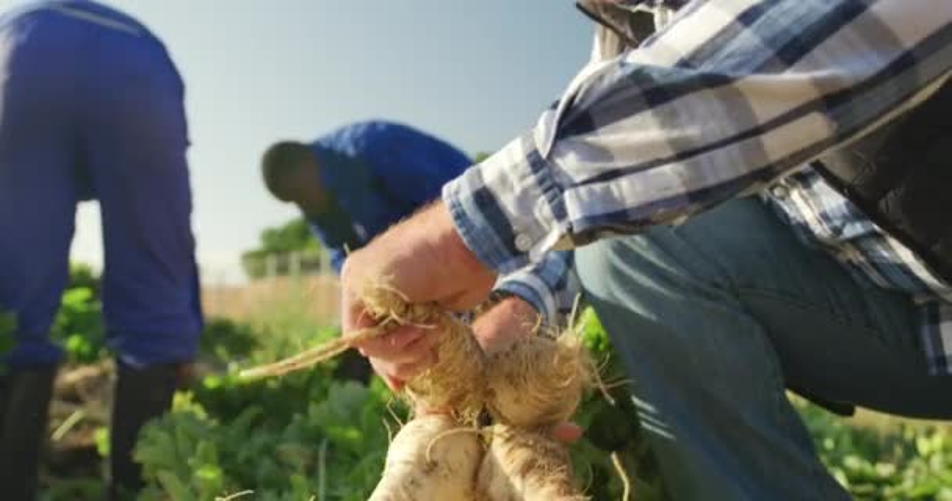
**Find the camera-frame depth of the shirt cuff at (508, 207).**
109.1 centimeters.

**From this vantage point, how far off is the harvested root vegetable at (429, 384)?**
127.8 centimeters.

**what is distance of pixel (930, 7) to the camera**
106.6 centimeters.

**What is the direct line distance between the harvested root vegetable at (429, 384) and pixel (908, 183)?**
43.5 centimeters.

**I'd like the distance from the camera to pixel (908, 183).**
121.7 centimeters.

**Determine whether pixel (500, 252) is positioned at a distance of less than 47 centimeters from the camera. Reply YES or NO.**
NO.

